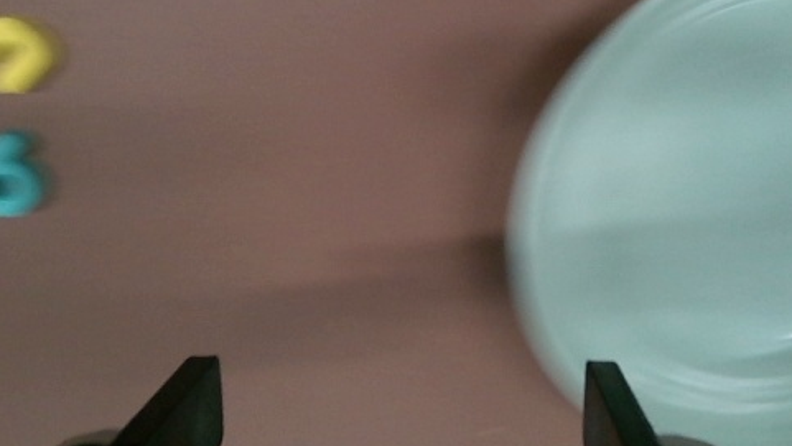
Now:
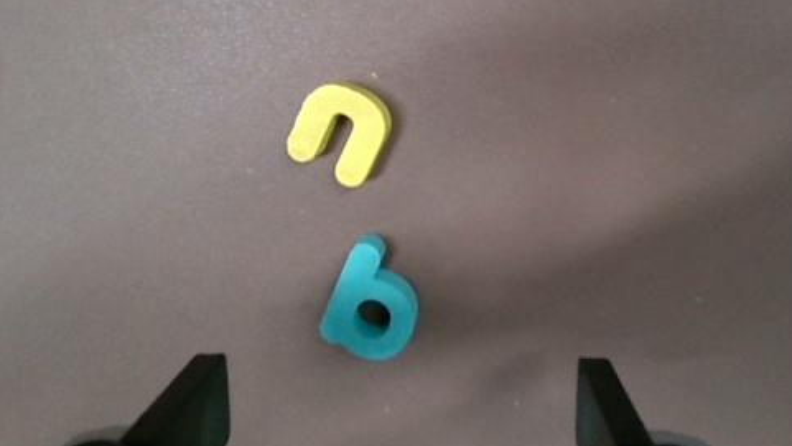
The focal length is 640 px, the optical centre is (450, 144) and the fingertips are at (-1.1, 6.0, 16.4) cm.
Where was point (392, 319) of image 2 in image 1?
[13, 191]
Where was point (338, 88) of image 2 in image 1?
[11, 23]
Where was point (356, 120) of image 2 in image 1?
[22, 50]
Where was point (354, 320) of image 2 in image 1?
out of view
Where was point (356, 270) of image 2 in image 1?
out of view
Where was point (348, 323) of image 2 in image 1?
out of view
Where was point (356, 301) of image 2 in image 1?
out of view
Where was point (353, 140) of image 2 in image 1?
[14, 63]
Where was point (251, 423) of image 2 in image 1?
out of view
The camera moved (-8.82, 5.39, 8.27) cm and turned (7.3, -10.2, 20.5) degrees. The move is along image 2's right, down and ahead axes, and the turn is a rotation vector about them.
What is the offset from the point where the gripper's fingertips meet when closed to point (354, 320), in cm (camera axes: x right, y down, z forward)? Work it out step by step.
Match in image 1: out of view, so can't triangulate
Estimated depth: about 17.8 cm
Right of the camera = (x - centre x) * depth / focal length = (354 - 450) * 17.8 / 640 = -2.7 cm
Down from the camera = (y - centre y) * depth / focal length = (320 - 144) * 17.8 / 640 = 4.9 cm
From the fingertips = (right, down, depth) - fingertips = (-2.7, 4.9, 17.8) - (-1.1, 6.0, 16.4) = (-1.6, -1.1, 1.4) cm
Between the fingers? no
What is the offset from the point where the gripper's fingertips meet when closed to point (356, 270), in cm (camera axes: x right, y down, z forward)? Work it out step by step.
Match in image 1: out of view, so can't triangulate
Estimated depth: about 17.4 cm
Right of the camera = (x - centre x) * depth / focal length = (356 - 450) * 17.4 / 640 = -2.6 cm
Down from the camera = (y - centre y) * depth / focal length = (270 - 144) * 17.4 / 640 = 3.4 cm
From the fingertips = (right, down, depth) - fingertips = (-2.6, 3.4, 17.4) - (-1.1, 6.0, 16.4) = (-1.5, -2.6, 1.0) cm
Between the fingers? no
